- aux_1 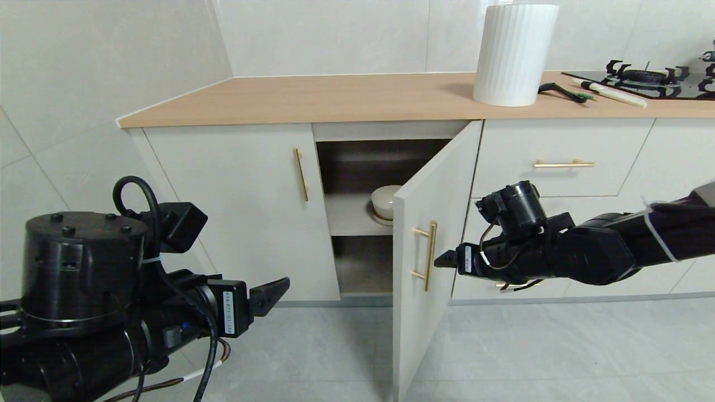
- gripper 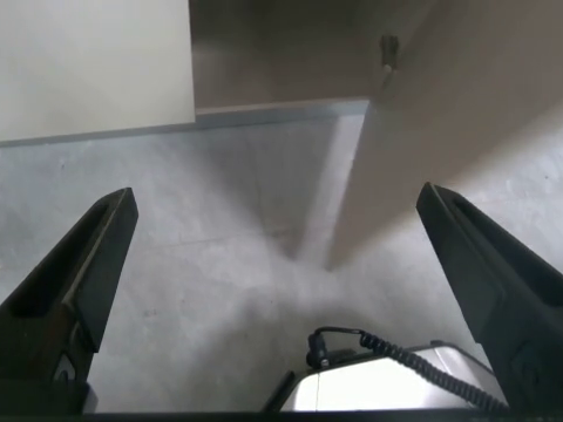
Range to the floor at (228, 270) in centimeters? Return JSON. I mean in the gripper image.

{"estimate_cm": 76.7}

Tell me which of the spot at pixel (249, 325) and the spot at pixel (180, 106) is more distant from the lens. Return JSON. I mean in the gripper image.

{"estimate": "spot at pixel (249, 325)"}

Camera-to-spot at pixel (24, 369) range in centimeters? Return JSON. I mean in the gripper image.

{"estimate_cm": 6.8}

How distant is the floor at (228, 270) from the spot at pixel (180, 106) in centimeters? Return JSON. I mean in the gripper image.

{"estimate_cm": 32.9}

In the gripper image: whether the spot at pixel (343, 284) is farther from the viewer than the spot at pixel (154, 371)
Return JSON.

{"estimate": true}

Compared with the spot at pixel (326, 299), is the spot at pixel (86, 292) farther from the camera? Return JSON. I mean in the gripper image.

{"estimate": false}

